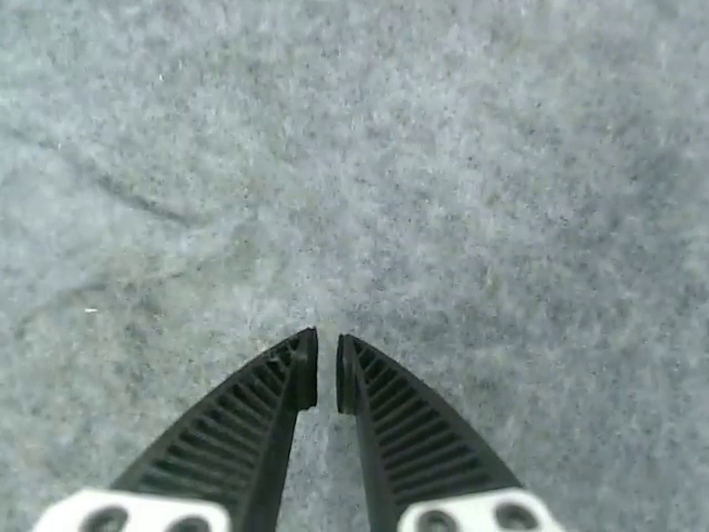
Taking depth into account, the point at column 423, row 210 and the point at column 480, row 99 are 4.7 cm apart.
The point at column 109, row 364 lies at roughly 16.5 cm from the camera.
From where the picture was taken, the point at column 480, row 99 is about 18.6 cm away.
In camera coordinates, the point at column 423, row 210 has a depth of 18.1 cm.
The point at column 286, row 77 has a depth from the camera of 18.2 cm.
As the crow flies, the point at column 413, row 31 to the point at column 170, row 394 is 15.5 cm.
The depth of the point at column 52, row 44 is 17.5 cm.
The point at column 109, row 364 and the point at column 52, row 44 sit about 11.3 cm from each other.
